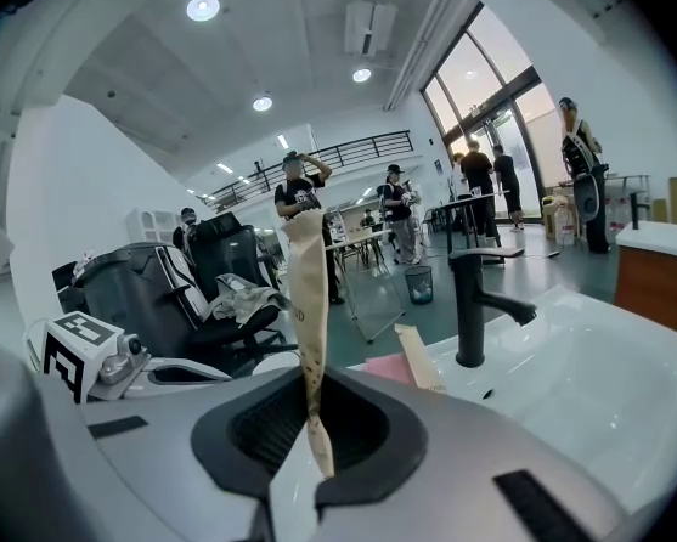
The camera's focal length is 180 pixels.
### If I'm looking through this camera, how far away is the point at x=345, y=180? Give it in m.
5.320m

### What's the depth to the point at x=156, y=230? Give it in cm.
173.5cm

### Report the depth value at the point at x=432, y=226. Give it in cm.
500.1cm

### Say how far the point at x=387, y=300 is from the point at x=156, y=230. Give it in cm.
297.9cm

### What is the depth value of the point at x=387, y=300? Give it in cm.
170.6cm

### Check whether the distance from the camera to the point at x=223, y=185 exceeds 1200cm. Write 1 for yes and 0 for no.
0

